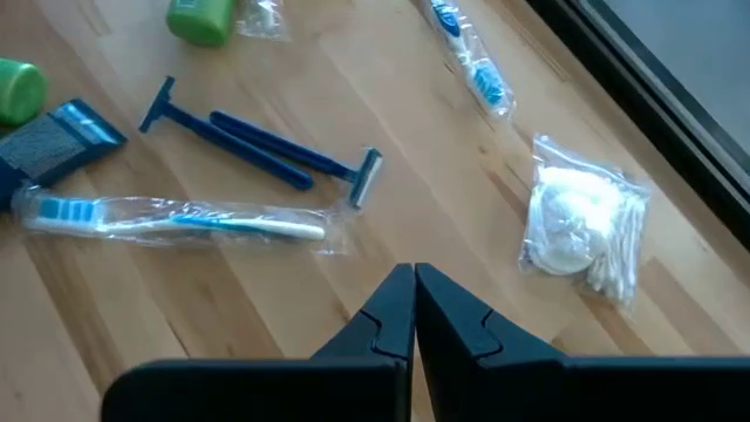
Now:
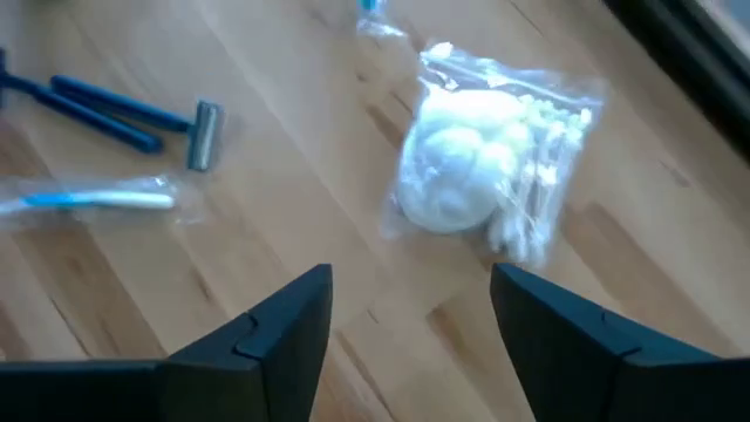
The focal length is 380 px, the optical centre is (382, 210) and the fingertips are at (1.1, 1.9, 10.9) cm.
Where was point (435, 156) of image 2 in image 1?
[561, 212]
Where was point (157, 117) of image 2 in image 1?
[317, 159]
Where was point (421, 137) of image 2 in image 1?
[547, 198]
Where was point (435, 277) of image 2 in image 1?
[550, 310]
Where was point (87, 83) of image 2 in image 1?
[247, 122]
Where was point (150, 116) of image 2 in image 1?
[311, 158]
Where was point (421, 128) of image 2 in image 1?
[546, 191]
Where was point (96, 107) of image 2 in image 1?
[254, 142]
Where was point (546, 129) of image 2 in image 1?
[625, 202]
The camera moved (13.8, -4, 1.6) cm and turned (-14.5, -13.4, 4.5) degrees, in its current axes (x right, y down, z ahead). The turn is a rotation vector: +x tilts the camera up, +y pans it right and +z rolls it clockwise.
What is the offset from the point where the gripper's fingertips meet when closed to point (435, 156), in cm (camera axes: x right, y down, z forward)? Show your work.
Same point in image 1: (561, 212)
Lens distortion: small
Corrected for the turn = (561, 212) rotated by (14.5, 13.4, -4.5) degrees = (692, 84)
Disparity in x = 692 - 435 = 257 px
Pixels from centre = 692 - 382 = 310 px
Depth = (focal length · move right - pixels from centre · move ahead) / disparity = (380 · 13.8 - 310 · 1.6) / 257 = (5244 - 496) / 257 = 4748 / 257 = 18.5 cm
Right of the camera = (x - centre x) · depth / focal length = (435 - 382) · 18.5 / 380 = 2.6 cm
Down from the camera = (y - centre y) · depth / focal length = (156 - 210) · 18.5 / 380 = -2.6 cm
Offset = (right, down, depth) - fingertips = (2.6, -2.6, 18.5) - (1.1, 1.9, 10.9) = (1.5, -4.5, 7.6) cm
Between the fingers? no
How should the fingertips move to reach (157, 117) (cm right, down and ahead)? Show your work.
Same point in image 1: (317, 159)
Lens distortion: small
Corrected for the turn = (317, 159) rotated by (14.5, 13.4, -4.5) degrees = (398, 59)
Disparity in x = 398 - 157 = 241 px
Pixels from centre = 398 - 382 = 16 px
Depth = (focal length · move right - pixels from centre · move ahead) / disparity = (380 · 13.8 - 16 · 1.6) / 241 = (5244 - 25.6) / 241 = 5218.4 / 241 = 21.7 cm
Right of the camera = (x - centre x) · depth / focal length = (157 - 382) · 21.7 / 380 = -12.8 cm
Down from the camera = (y - centre y) · depth / focal length = (117 - 210) · 21.7 / 380 = -5.3 cm
Offset = (right, down, depth) - fingertips = (-12.8, -5.3, 21.7) - (1.1, 1.9, 10.9) = (-13.9, -7.2, 10.8) cm
Between the fingers? no
